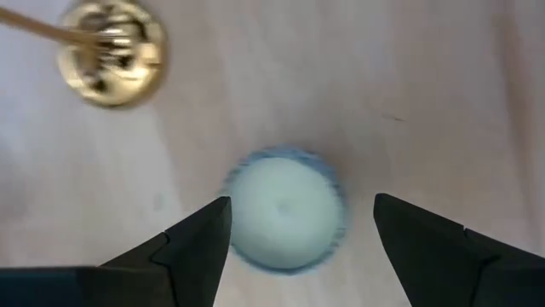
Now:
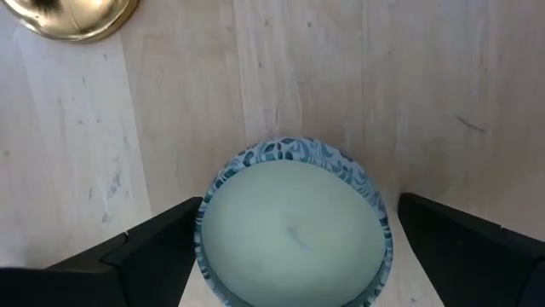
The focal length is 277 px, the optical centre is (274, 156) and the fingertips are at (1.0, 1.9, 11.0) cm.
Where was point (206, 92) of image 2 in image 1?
[211, 127]
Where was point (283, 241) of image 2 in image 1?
[273, 216]
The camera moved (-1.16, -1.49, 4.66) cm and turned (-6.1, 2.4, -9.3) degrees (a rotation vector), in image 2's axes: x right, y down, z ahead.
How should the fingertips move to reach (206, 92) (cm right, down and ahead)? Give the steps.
Same point in image 1: (211, 127)
Lens distortion: small
Without the rotation = (211, 127) rotated by (6.1, -2.4, 9.3) degrees = (206, 85)
Shift in y = 85 - 92 = -7 px, too small to triangulate
Depth ≈ 11.1 cm
Right of the camera = (x - centre x) * depth / focal length = (206 - 274) * 11.1 / 277 = -2.7 cm
Down from the camera = (y - centre y) * depth / focal length = (92 - 156) * 11.1 / 277 = -2.6 cm
From the fingertips = (right, down, depth) - fingertips = (-2.7, -2.6, 11.1) - (1.0, 1.9, 11.0) = (-3.7, -4.5, 0.1) cm
Between the fingers? no
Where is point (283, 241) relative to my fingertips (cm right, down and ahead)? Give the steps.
Same point in image 1: (273, 216)
Lens distortion: small
Without the rotation = (273, 216) rotated by (6.1, -2.4, 9.3) degrees = (254, 184)
Shift in y = 184 - 241 = -57 px
Pixels from centre = 184 - 156 = 28 px
Depth = (focal length * move down - pixels from centre * move ahead) / shift = (277 * (-1.49) - 28 * 4.66) / (-57) = (-412.73 - 130.48) / (-57) = -543.21 / (-57) = 9.5 cm
Right of the camera = (x - centre x) * depth / focal length = (283 - 274) * 9.5 / 277 = 0.3 cm
Down from the camera = (y - centre y) * depth / focal length = (241 - 156) * 9.5 / 277 = 2.9 cm
From the fingertips = (right, down, depth) - fingertips = (0.3, 2.9, 9.5) - (1.0, 1.9, 11.0) = (-0.7, 1.0, -1.5) cm
Between the fingers? yes
